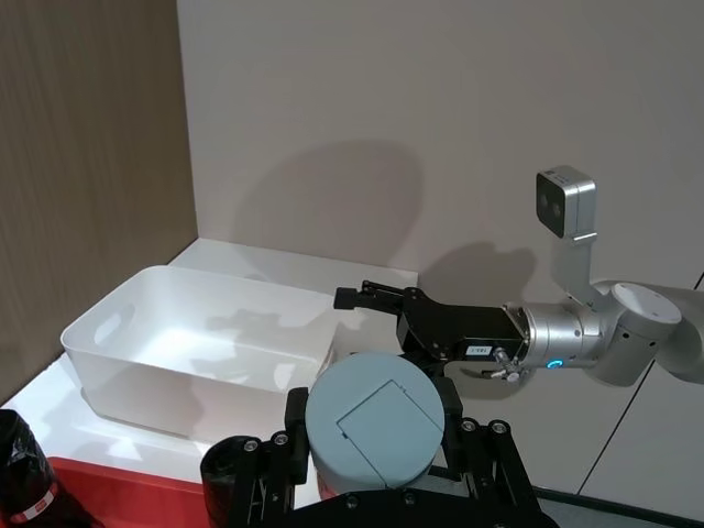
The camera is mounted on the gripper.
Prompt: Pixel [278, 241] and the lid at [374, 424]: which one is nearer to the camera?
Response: lid at [374, 424]

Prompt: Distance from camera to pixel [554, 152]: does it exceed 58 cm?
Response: yes

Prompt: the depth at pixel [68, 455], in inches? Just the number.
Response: 19.1

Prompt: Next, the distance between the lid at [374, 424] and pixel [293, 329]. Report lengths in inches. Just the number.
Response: 19.5

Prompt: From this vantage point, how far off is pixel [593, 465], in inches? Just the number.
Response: 43.7

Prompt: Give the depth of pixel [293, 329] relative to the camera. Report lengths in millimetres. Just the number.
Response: 639

